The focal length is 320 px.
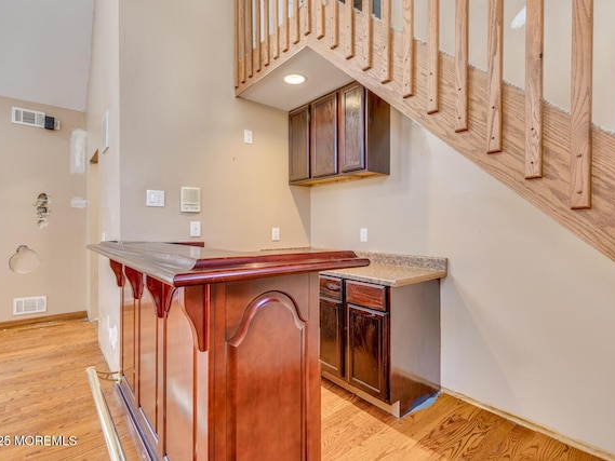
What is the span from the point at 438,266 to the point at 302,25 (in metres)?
1.81

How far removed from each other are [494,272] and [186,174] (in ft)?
7.33

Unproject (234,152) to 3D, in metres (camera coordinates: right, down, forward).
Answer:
(-0.61, -0.65, 2.71)

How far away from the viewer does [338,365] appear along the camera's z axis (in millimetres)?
2254

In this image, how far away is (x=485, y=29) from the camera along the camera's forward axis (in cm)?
199

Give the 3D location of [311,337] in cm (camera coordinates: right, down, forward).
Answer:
(1, 34, 101)

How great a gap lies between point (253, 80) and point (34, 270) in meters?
3.48

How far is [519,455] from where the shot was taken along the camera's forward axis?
64.4 inches

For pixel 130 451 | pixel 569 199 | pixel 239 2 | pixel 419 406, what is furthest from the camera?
pixel 239 2

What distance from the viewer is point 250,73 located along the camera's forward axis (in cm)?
248

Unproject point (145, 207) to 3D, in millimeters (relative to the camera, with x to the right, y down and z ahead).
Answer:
(-1113, -156, 2256)

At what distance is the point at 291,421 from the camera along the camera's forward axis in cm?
96

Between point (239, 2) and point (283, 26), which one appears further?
point (239, 2)

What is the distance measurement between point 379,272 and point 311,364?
130 centimetres

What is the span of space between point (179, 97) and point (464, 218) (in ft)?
7.22

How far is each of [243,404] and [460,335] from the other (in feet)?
5.88

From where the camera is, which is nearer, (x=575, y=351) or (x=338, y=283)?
(x=575, y=351)

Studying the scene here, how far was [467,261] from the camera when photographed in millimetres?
2122

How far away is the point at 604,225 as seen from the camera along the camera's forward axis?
92 cm

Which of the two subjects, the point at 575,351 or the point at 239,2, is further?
the point at 239,2

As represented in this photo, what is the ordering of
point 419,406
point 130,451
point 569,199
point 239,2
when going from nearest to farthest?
1. point 569,199
2. point 130,451
3. point 419,406
4. point 239,2

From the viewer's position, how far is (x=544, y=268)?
178 cm

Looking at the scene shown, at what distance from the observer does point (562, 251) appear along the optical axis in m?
1.72
